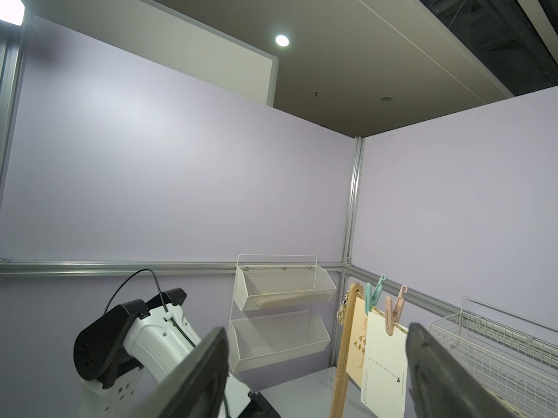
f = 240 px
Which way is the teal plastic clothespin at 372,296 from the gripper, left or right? right
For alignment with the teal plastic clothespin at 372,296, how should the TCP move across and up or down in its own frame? 11 cm to the right and 27 cm down
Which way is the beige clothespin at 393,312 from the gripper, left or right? right
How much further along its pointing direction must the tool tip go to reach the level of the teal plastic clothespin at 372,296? 28 cm
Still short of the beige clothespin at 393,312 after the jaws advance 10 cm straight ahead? yes
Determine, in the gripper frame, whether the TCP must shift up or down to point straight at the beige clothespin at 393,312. down
